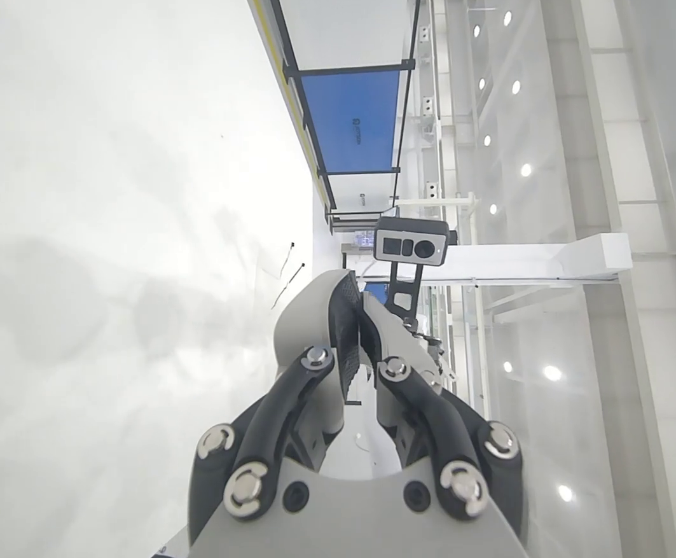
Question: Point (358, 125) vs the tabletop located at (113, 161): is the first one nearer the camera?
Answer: No.

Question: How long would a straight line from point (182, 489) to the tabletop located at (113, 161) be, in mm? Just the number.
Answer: 247

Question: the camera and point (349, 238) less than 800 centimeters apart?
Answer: Yes.

